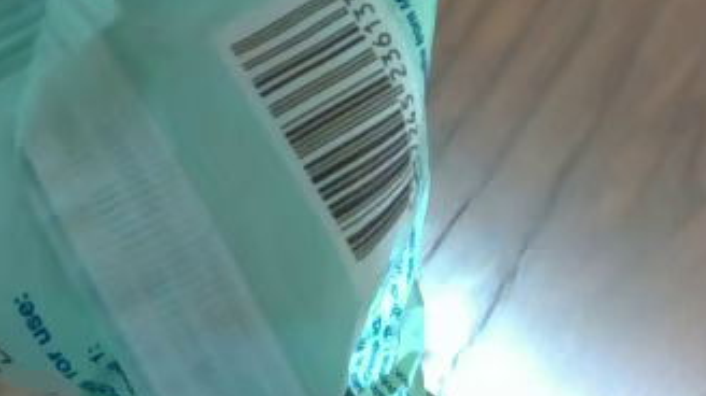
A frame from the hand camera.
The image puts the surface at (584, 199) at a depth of 14.0 centimeters.
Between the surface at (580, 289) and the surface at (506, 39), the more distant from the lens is the surface at (580, 289).
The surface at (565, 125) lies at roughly 13.3 centimeters from the camera.
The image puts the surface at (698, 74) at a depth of 13.6 centimeters.
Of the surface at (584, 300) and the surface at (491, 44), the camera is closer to the surface at (491, 44).
